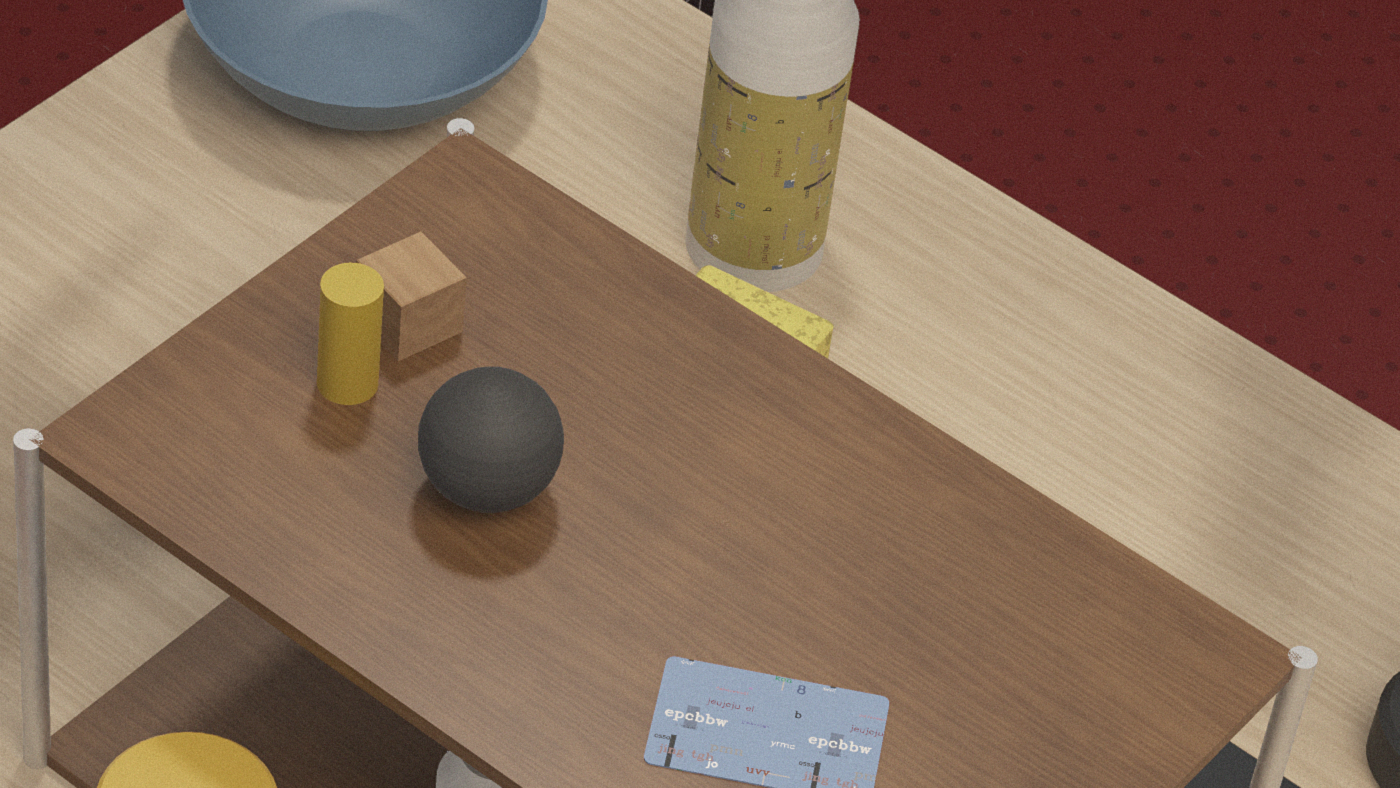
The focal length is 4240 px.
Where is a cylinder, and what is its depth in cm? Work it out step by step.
Pixel: (349, 333)
Edges: (319, 332), (380, 335)
Span in pixels = sqrt((380 - 319)^2 + (335 - 332)^2) = 61 px
True span ≈ 2.4 cm
Distance = focal length * true span / span in pixels = 4240 * 2.4 / 61 = 166.8 cm
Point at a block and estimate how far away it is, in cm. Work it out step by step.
Pixel: (417, 295)
Edges: (394, 243), (438, 342)
Span in pixels = sqrt((438 - 394)^2 + (342 - 243)^2) = 108 px
True span ≈ 4.4 cm
Distance = focal length * true span / span in pixels = 4240 * 4.4 / 108 = 172.7 cm
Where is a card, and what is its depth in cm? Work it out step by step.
Pixel: (764, 728)
Edges: (655, 709), (879, 751)
Span in pixels = sqrt((879 - 655)^2 + (751 - 709)^2) = 228 px
True span ≈ 8.5 cm
Distance = focal length * true span / span in pixels = 4240 * 8.5 / 228 = 158.1 cm
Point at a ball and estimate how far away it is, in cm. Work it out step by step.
Pixel: (490, 439)
Edges: (439, 491), (542, 388)
Span in pixels = sqrt((542 - 439)^2 + (491 - 388)^2) = 146 px
True span ≈ 5.6 cm
Distance = focal length * true span / span in pixels = 4240 * 5.6 / 146 = 162.6 cm
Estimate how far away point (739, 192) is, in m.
1.997
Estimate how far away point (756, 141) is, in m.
1.972
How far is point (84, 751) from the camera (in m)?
1.793
